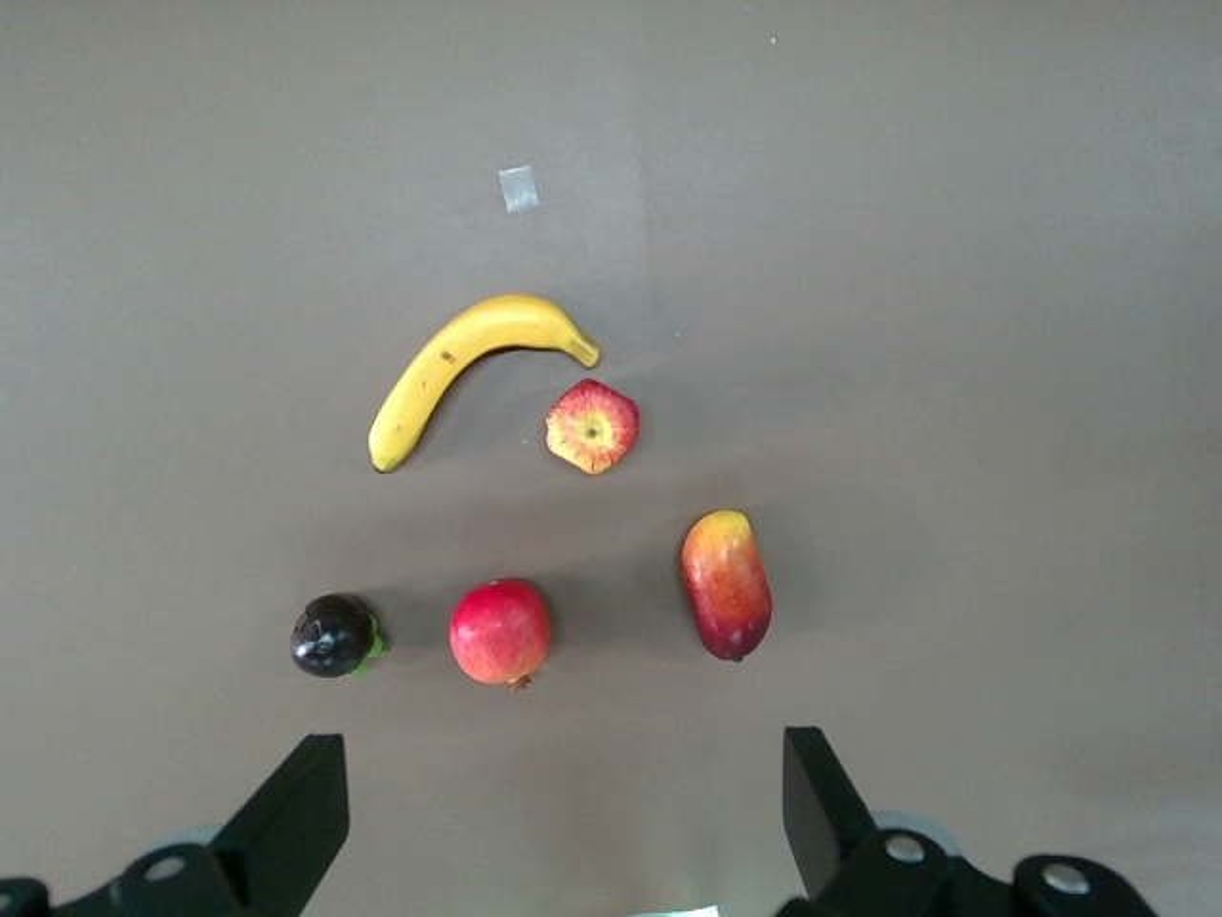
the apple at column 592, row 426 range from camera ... 53 cm
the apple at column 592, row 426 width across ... 6 cm
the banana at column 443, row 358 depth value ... 53 cm
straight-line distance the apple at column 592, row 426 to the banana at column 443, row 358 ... 12 cm
